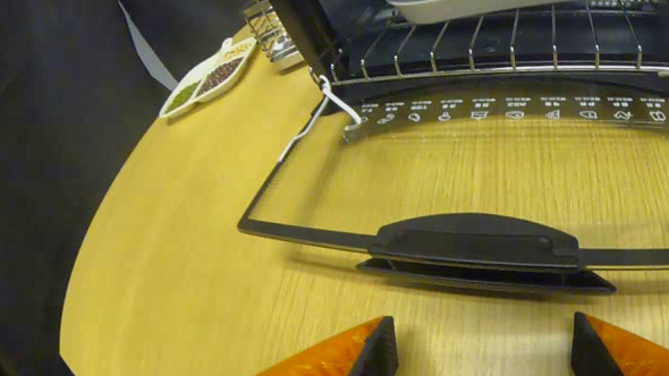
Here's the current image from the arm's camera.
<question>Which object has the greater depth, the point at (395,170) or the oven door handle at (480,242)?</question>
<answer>point at (395,170)</answer>
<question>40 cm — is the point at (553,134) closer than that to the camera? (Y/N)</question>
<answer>Y</answer>
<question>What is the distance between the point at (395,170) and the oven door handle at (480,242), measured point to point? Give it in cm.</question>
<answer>9.4</answer>
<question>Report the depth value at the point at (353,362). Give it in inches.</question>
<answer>4.5</answer>
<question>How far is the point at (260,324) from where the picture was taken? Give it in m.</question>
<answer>0.194</answer>
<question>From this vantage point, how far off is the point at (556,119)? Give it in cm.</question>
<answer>16.9</answer>
